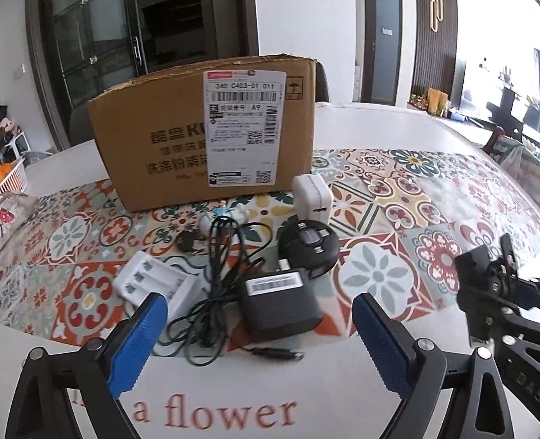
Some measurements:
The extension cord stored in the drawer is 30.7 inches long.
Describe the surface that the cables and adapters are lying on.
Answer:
They are lying on a table covered with a floral-patterned cloth.
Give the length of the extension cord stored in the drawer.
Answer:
The extension cord is 30.7 inches long.
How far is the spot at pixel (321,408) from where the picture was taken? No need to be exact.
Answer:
Around 12 centimetres
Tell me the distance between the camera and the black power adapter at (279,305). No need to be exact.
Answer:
Around 15 centimetres
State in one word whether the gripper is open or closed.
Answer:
Open
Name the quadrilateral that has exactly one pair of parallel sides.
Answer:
A trapezoid (trapezium)
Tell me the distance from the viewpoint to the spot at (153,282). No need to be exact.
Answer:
Around 19 centimetres
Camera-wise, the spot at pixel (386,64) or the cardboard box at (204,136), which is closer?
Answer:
The cardboard box at (204,136)
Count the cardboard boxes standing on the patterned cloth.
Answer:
There is one cardboard box on the cloth.
